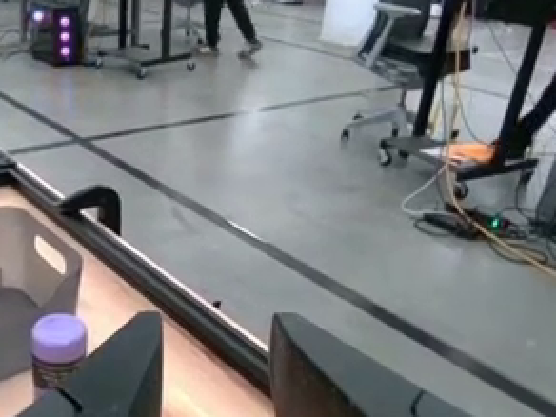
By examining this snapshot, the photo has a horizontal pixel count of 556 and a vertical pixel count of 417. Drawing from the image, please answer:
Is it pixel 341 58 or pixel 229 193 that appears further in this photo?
pixel 341 58

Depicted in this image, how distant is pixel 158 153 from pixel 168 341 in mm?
3010

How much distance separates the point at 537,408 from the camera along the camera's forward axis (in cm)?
194.3

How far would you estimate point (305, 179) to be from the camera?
11.036 ft

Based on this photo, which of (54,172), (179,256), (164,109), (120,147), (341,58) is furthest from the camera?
(341,58)

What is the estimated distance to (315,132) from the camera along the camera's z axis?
13.497ft

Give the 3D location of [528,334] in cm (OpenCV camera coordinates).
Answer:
(84.4, 43.6, 231.1)

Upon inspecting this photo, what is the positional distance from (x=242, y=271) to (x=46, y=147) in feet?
5.115

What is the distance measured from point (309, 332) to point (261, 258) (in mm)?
2422

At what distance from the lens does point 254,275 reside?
2375 mm

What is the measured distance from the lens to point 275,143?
150.58 inches

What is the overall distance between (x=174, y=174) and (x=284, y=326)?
3.136 metres

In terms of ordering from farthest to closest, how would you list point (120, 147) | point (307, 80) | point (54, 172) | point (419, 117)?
point (307, 80)
point (419, 117)
point (120, 147)
point (54, 172)

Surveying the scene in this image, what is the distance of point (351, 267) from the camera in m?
2.560

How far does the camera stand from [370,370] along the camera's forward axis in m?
0.082

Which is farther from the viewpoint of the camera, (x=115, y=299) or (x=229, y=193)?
(x=229, y=193)

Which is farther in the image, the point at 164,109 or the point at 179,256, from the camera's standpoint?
the point at 164,109

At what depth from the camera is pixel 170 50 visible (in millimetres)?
5329

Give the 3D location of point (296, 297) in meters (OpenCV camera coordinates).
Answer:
(0.057, 0.324, 2.280)

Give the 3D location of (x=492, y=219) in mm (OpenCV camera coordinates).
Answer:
(981, 58, 3143)

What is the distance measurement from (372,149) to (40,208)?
3.345m

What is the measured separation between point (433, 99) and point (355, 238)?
1.327 metres

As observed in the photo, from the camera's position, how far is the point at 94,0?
5.704 metres
